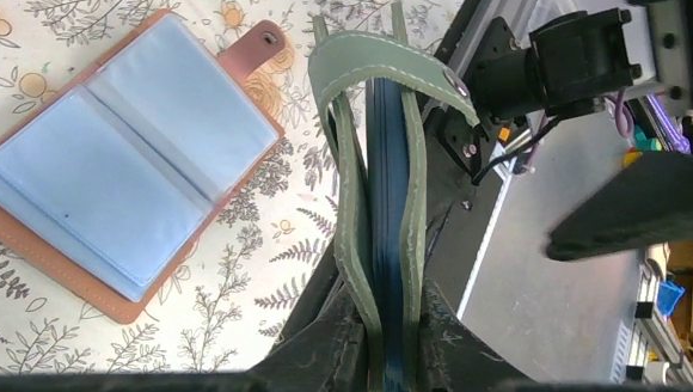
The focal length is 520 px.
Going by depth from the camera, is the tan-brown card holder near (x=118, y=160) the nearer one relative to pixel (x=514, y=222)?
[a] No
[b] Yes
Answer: b
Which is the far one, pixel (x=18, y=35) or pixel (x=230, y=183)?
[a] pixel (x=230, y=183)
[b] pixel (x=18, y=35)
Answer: a
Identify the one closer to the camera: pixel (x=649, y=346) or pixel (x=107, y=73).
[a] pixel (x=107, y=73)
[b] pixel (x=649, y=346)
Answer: a
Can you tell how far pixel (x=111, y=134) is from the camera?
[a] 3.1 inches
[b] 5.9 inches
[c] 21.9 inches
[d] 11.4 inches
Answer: d
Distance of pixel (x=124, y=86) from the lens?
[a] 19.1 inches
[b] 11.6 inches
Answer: b
